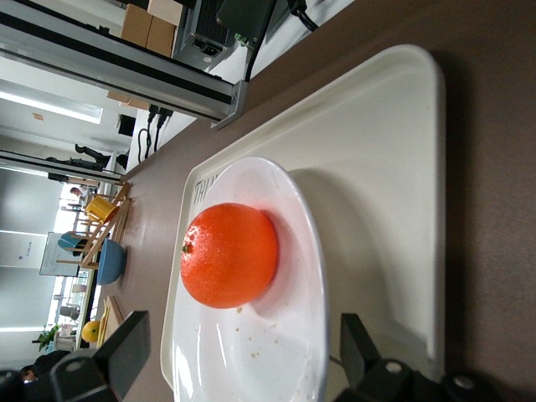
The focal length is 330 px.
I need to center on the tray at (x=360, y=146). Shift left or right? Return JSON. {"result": "right"}
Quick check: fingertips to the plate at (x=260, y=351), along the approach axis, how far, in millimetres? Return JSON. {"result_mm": 58}
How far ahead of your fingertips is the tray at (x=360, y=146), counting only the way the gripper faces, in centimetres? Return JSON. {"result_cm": 3.6}
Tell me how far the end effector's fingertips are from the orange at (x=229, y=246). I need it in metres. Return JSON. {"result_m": 0.054}
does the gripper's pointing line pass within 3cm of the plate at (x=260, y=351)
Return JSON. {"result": false}
